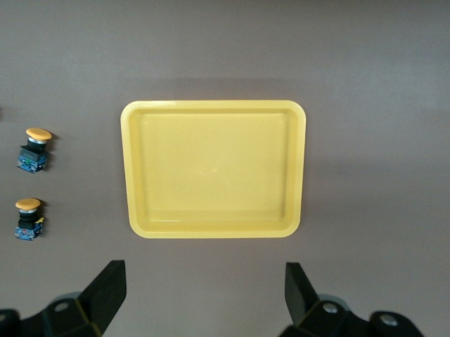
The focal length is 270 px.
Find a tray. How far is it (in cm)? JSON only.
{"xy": [214, 166], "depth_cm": 53.4}
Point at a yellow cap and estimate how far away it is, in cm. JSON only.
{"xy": [41, 135], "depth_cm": 49.3}
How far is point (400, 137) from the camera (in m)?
0.521
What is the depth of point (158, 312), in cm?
60.7
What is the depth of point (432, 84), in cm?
50.0
